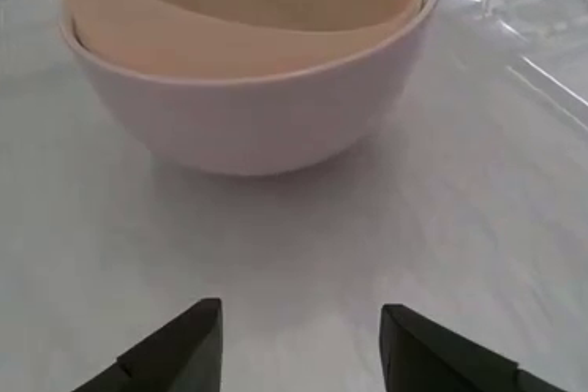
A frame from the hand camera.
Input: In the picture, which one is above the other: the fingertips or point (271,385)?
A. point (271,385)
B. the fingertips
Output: B
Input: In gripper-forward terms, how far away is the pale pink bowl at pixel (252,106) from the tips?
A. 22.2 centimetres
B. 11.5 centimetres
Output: B
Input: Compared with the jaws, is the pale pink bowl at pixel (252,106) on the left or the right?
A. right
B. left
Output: B
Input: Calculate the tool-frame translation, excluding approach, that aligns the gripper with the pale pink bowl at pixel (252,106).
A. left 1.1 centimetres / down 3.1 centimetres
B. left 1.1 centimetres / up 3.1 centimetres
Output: B
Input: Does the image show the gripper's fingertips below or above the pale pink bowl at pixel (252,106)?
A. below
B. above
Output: A
